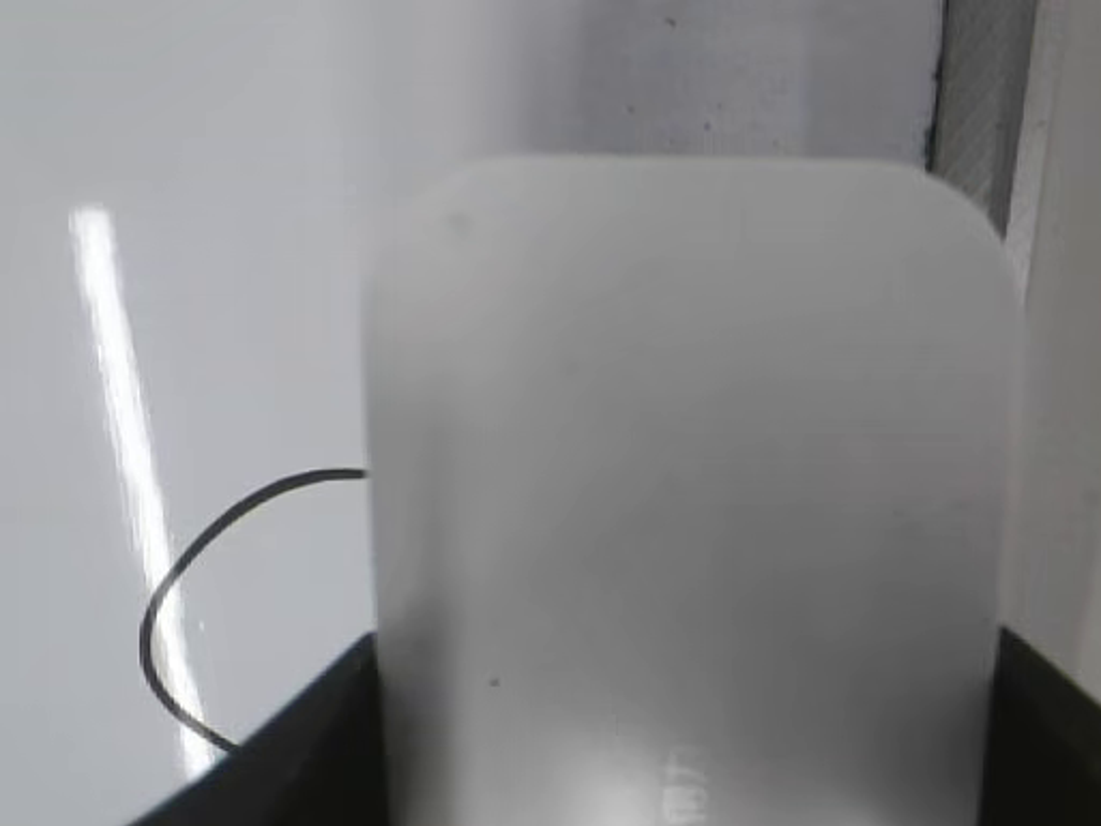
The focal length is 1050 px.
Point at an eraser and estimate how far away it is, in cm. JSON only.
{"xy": [687, 494], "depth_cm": 10.1}
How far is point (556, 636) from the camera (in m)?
0.10
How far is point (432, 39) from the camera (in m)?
0.17
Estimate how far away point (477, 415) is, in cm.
10.0
